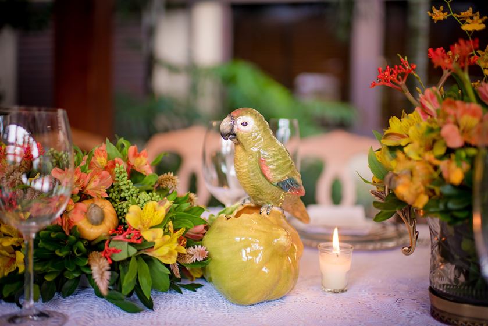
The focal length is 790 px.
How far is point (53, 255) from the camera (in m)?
0.924
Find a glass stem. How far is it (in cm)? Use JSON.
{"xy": [29, 273], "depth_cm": 86.4}
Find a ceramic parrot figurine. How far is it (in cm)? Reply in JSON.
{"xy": [263, 163], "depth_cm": 99.7}
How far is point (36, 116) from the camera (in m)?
0.872
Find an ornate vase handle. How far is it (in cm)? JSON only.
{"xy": [406, 219], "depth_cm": 95.1}
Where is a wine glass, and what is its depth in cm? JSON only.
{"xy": [220, 166], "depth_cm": 118.1}
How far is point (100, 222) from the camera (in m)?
0.936
